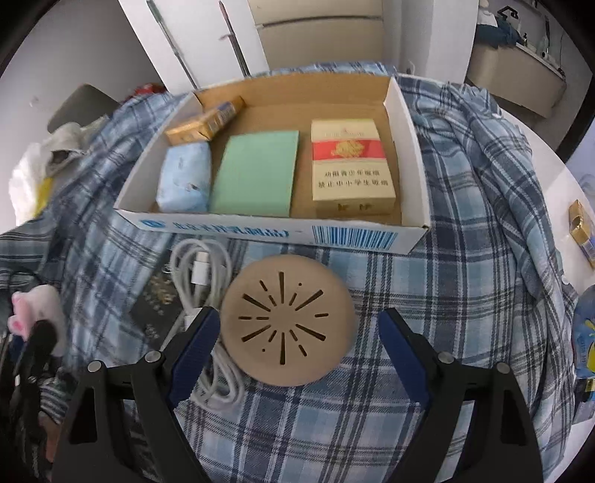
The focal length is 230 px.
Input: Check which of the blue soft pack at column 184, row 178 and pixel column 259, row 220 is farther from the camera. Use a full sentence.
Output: Of the blue soft pack at column 184, row 178 and pixel column 259, row 220, the camera is farther from the blue soft pack at column 184, row 178.
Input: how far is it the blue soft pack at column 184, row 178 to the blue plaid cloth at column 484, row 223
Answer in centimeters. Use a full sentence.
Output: The estimated distance from the blue plaid cloth at column 484, row 223 to the blue soft pack at column 184, row 178 is 24.5 centimeters.
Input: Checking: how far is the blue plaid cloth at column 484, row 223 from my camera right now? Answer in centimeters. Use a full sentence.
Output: From the lens, the blue plaid cloth at column 484, row 223 is about 13.7 centimeters away.
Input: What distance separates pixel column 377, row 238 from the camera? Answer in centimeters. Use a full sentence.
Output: Judging by eye, pixel column 377, row 238 is 12.7 centimeters from the camera.
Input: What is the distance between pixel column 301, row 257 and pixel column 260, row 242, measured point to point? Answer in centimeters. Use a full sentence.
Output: Pixel column 301, row 257 and pixel column 260, row 242 sit about 3.9 centimeters from each other.
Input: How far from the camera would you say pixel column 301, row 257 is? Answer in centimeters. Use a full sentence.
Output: Pixel column 301, row 257 is at a depth of 14.0 centimeters.
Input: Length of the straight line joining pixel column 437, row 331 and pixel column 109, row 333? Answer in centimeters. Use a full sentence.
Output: As the crow flies, pixel column 437, row 331 to pixel column 109, row 333 is 27.5 centimeters.
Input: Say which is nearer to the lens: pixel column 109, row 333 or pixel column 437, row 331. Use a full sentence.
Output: Of pixel column 437, row 331 and pixel column 109, row 333, the one nearer the lens is pixel column 437, row 331.
